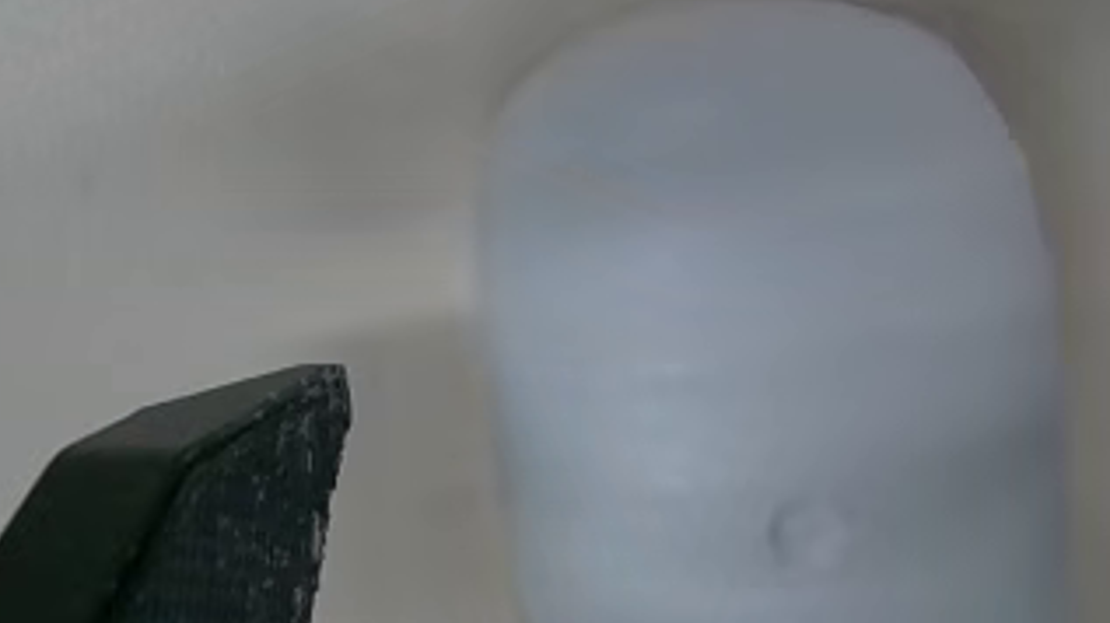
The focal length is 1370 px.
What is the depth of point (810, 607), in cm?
8.9
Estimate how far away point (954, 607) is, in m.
0.09
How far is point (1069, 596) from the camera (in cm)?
10.0
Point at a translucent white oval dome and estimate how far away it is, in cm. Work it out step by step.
Pixel: (768, 271)
Endpoints: (500, 426), (1056, 400)
Apparent span = √((1056 - 500)² + (426 - 400)²) = 557 px
Real span ≈ 3.9 cm
Distance = focal length × real span / apparent span = 1370 × 3.9 / 557 = 9.6 cm
